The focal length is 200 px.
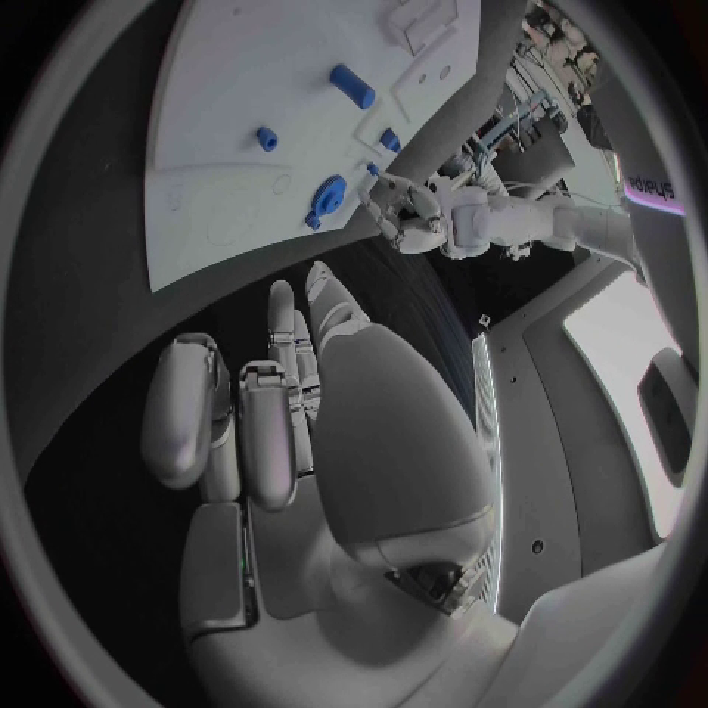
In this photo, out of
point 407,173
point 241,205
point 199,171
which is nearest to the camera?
point 199,171

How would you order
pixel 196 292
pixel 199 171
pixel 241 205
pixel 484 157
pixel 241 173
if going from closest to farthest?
pixel 199 171 → pixel 241 173 → pixel 241 205 → pixel 196 292 → pixel 484 157

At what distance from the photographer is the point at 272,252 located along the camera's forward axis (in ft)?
1.03

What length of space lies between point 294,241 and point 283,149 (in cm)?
19.9

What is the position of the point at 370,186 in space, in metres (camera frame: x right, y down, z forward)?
(0.046, -0.280, 0.362)

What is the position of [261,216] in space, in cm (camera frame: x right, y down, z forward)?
(-10.6, -13.3, 20.6)

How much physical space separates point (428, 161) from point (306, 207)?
46.5 centimetres

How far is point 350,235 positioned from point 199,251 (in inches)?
18.77

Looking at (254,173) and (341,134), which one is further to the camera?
(341,134)

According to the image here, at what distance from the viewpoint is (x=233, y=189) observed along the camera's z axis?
143 mm

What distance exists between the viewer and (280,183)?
7.32 inches

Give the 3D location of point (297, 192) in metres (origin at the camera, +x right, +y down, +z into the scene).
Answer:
(-0.067, -0.166, 0.220)

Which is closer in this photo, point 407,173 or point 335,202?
point 335,202

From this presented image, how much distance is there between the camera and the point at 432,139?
0.35m

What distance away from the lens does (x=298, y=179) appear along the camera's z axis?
7.93 inches

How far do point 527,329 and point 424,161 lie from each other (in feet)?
8.48

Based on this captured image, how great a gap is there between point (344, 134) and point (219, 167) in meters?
0.15

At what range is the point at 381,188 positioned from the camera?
0.41m

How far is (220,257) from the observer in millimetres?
198

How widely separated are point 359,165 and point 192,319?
0.33 m

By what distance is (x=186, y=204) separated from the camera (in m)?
0.11

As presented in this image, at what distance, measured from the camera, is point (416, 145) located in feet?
1.11

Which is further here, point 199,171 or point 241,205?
point 241,205
